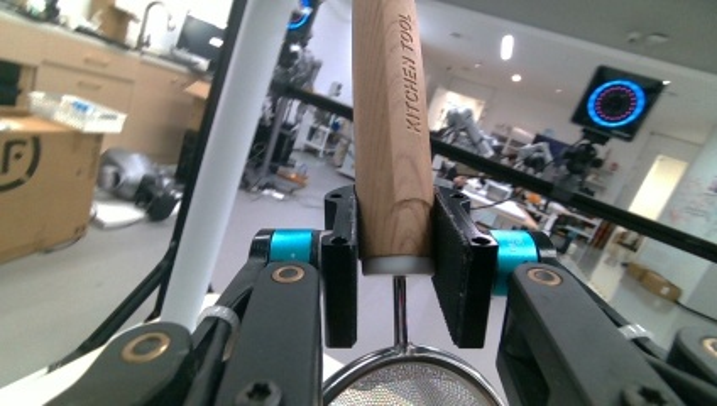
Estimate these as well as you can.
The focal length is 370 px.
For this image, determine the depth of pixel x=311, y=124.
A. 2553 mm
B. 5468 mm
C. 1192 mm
B
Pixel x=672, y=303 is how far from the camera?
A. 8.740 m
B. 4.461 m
B
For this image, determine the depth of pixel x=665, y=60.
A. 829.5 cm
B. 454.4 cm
B
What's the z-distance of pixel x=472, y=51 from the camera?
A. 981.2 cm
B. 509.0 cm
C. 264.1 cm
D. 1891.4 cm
B
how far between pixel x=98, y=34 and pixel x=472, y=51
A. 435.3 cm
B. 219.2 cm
A
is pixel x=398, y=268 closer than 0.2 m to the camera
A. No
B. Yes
B
